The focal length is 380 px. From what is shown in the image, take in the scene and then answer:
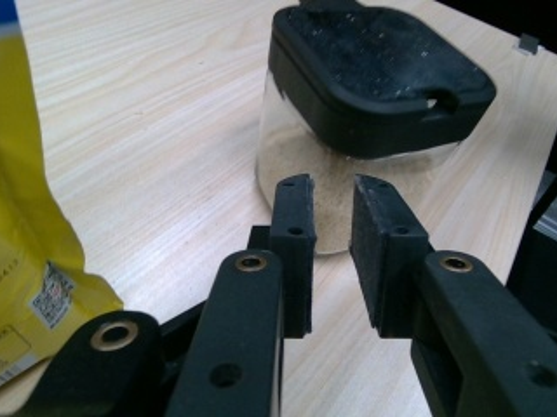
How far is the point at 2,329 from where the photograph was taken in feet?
0.336

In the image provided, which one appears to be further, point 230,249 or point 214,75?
point 214,75

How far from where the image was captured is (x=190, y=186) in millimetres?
200

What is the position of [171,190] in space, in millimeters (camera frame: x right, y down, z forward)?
(-54, -9, 197)

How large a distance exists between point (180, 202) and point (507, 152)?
0.760ft

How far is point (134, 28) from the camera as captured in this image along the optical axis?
0.969 ft

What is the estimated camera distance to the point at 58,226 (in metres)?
0.098

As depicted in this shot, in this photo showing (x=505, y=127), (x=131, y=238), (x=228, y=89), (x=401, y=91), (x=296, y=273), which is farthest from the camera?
(x=505, y=127)

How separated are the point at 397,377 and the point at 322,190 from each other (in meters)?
0.082

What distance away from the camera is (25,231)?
93mm

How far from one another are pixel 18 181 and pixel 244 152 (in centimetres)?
14.7

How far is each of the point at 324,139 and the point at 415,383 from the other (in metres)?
0.104

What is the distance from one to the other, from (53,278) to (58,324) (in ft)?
0.059

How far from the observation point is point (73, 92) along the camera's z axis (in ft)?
0.772

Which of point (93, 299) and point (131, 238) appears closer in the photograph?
point (93, 299)

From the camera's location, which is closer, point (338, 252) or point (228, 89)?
point (338, 252)

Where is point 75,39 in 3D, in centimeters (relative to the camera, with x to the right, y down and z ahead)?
(-14.1, -11.9, 27.4)

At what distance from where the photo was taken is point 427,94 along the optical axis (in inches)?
5.05

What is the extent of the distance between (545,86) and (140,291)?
1.310 feet

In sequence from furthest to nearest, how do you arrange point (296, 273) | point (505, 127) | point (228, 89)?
point (505, 127) → point (228, 89) → point (296, 273)

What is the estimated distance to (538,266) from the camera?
28.1cm

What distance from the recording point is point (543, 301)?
252 mm

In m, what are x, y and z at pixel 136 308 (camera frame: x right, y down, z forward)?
(-0.056, 0.040, 0.154)
